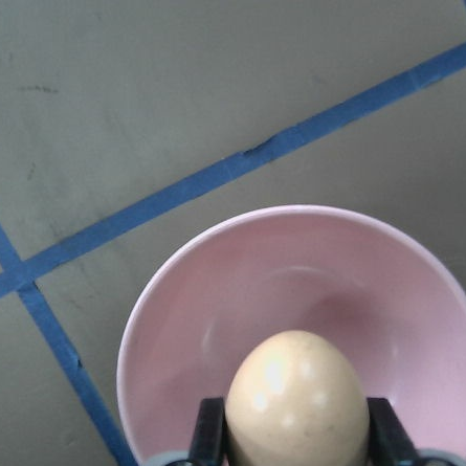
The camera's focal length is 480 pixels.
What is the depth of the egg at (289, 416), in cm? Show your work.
Physical span: about 4.1 cm
Opposite edges: (226, 416), (368, 416)
Span in pixels = 368 - 226 = 142 px
Depth = focal length * physical span / span in pixels = 480 * 4.1 / 142 = 13.9 cm
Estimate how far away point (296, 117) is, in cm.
21.4
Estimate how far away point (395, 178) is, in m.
0.216
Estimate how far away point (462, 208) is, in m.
0.217
